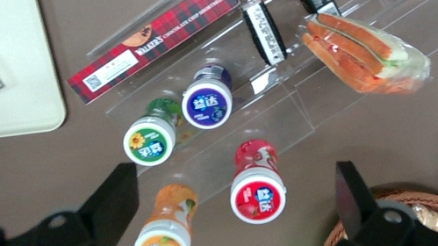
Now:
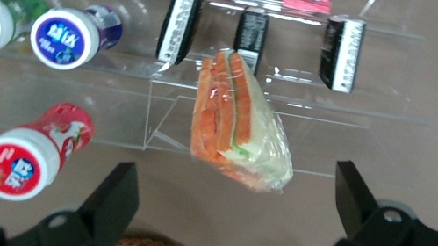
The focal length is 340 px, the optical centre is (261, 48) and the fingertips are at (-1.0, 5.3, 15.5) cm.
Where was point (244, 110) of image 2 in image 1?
[367, 37]
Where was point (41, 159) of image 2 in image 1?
[269, 180]
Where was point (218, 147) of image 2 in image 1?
[373, 73]
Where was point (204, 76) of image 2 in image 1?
[314, 47]
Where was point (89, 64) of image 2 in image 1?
[232, 108]
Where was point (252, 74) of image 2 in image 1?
[343, 16]
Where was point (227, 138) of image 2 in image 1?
[375, 62]
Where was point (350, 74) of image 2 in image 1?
out of view
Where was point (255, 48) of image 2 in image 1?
[328, 0]
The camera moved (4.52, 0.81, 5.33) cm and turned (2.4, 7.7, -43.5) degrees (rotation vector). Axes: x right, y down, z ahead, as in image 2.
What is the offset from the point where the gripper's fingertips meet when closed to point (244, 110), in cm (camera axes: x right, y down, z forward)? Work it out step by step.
Match in image 1: (367, 37)
Lens distortion: small
Without the rotation = (367, 37) rotated by (-2.4, -7.7, 43.5) degrees = (297, 108)
Shift in x = 297 - 244 = 53 px
Pixels from centre = 297 - 261 = 36 px
Depth = (focal length * move right - pixels from centre * move ahead) / shift = (340 * 4.52 - 36 * 5.33) / 53 = (1536.8 - 191.88) / 53 = 1344.92 / 53 = 25.4 cm
Right of the camera = (x - centre x) * depth / focal length = (244 - 261) * 25.4 / 340 = -1.3 cm
Down from the camera = (y - centre y) * depth / focal length = (110 - 48) * 25.4 / 340 = 4.6 cm
Offset = (right, down, depth) - fingertips = (-1.3, 4.6, 25.4) - (-1.0, 5.3, 15.5) = (-0.3, -0.7, 9.9) cm
Between the fingers? no
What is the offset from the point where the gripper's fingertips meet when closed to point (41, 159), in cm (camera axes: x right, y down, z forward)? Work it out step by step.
Match in image 1: (269, 180)
Lens distortion: small
Without the rotation = (269, 180) rotated by (-2.4, -7.7, 43.5) degrees = (125, 150)
Shift in x = 125 - 41 = 84 px
Pixels from centre = 125 - 261 = -136 px
Depth = (focal length * move right - pixels from centre * move ahead) / shift = (340 * 4.52 - (-136) * 5.33) / 84 = (1536.8 - (-724.88)) / 84 = 2261.68 / 84 = 26.9 cm
Right of the camera ≈ -17.6 cm
Down from the camera ≈ 8.9 cm
Offset = (right, down, depth) - fingertips = (-17.6, 8.9, 26.9) - (-1.0, 5.3, 15.5) = (-16.6, 3.6, 11.4) cm
Between the fingers? no
